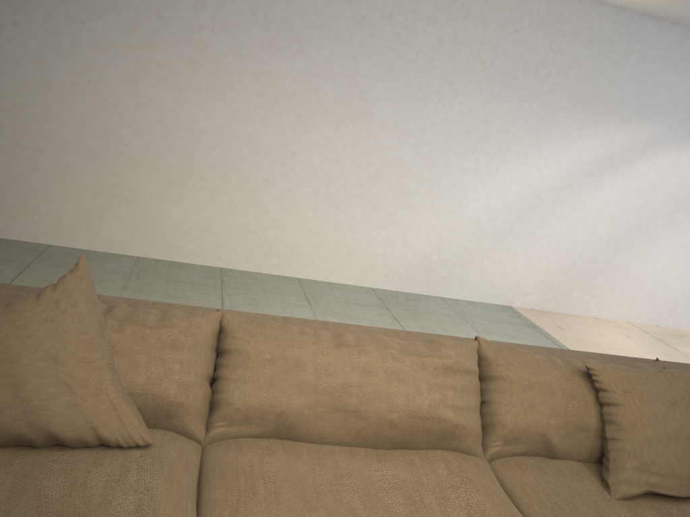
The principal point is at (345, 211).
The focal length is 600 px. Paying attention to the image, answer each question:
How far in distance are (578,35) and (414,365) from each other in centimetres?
381

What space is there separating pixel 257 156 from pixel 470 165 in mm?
1653

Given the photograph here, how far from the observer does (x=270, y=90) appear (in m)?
4.22

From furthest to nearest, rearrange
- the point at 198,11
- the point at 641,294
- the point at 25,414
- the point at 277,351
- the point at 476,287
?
the point at 641,294
the point at 476,287
the point at 198,11
the point at 277,351
the point at 25,414

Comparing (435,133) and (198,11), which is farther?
(435,133)

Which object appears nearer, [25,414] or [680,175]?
[25,414]

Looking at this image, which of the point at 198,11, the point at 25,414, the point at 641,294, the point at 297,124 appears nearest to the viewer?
the point at 25,414

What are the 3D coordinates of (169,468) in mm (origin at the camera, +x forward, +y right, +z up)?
(1361, -401, -588)

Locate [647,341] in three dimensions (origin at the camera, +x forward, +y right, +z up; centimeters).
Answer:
(474, 241, -104)

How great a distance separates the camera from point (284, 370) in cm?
158

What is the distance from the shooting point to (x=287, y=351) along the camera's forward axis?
5.25ft

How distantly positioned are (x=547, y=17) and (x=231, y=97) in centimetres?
246

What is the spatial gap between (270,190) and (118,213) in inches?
42.0

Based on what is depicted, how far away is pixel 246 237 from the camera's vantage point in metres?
4.39

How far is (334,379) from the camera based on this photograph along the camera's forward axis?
1.59m

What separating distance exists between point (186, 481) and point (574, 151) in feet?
13.9

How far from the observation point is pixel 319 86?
4281 mm

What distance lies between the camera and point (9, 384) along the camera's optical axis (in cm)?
130

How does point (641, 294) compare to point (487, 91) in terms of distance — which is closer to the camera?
point (487, 91)

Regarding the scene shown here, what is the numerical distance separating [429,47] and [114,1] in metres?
2.19

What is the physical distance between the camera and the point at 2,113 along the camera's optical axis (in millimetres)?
3891

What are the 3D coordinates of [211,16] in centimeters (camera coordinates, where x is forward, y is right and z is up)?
(404, -90, 133)

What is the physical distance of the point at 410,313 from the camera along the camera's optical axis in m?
4.22
